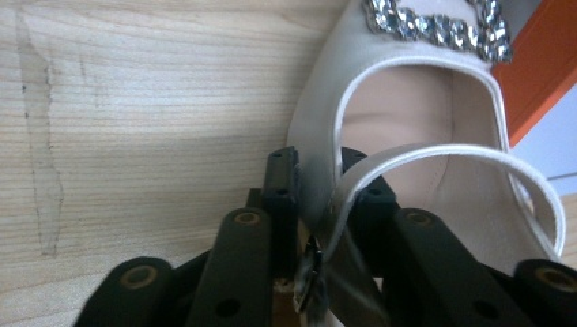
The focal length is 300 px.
<question>How far from the camera would you say the spot at 18,169 is? Answer in a sentence.</question>
<answer>It's roughly 10.7 centimeters from the lens.</answer>
<question>Any idea how far the spot at 257,109 is from the spot at 184,40? Answer in a sentence.</question>
<answer>I'd say 4.2 centimeters.</answer>
<question>How far back from the lens is the spot at 251,86? Tell me briefly.</question>
<answer>Depth: 12.9 centimeters.</answer>
<question>Kindly provide the distance between the spot at 504,41 and the spot at 18,169. Tell me briefly.</question>
<answer>Just about 20.3 centimeters.</answer>
<question>How far from the camera would you say the spot at 184,40 is? Tell me briefly.</question>
<answer>Maybe 12.4 centimeters.</answer>
<question>How far away does the spot at 257,109 sit from the point where this was shot? Tell me briefly.</question>
<answer>Around 12.9 centimeters.</answer>
<question>Work out how far the spot at 41,25 is from the camera's viewpoint. Tell me briefly.</question>
<answer>Maybe 11.2 centimeters.</answer>
<question>What's the z-distance of the spot at 504,41 from the camera? Answer in a sentence.</question>
<answer>I'd say 12.9 centimeters.</answer>
